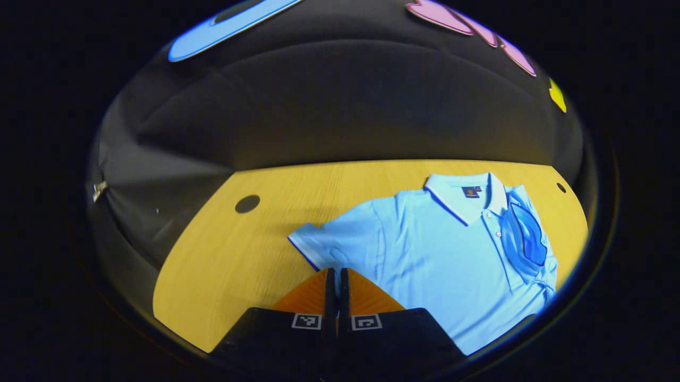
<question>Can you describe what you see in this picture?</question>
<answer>A light blue collared shirt lies spread on a wood-look table in front of a dark backdrop with colorful shapes on it, with your gripper's jaws in the foreground.</answer>
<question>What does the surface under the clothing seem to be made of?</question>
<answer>Light-colored wood or wood laminate</answer>
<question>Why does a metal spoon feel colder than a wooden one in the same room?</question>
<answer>Metal conducts heat away from your hand faster than wood does.</answer>
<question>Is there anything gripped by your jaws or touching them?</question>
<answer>My jaws look closed with nothing clearly held between them, though they are at or just above the edge of the shirt.</answer>
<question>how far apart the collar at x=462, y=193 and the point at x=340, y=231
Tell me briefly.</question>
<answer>8.2 inches</answer>
